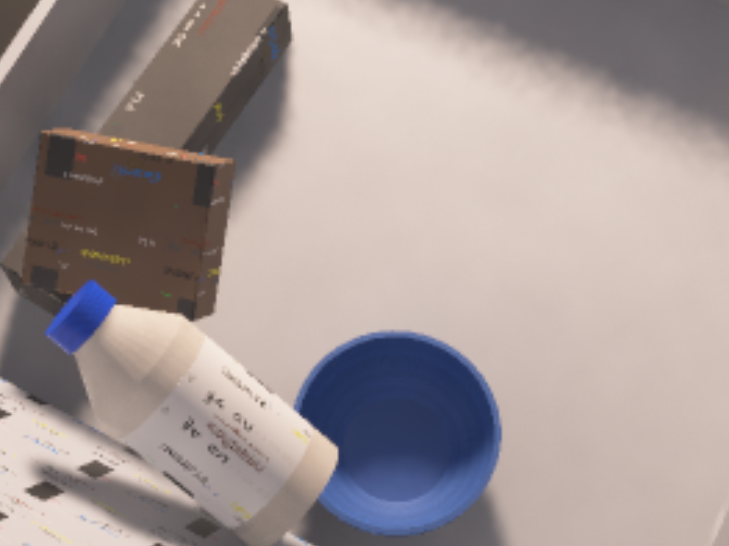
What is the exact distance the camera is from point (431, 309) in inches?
34.07

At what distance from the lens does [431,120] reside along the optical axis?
2.961 feet

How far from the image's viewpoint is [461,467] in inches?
32.58

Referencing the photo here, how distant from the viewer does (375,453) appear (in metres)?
0.836

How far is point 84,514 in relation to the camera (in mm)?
709

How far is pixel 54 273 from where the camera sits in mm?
803

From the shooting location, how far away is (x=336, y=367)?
0.828 meters
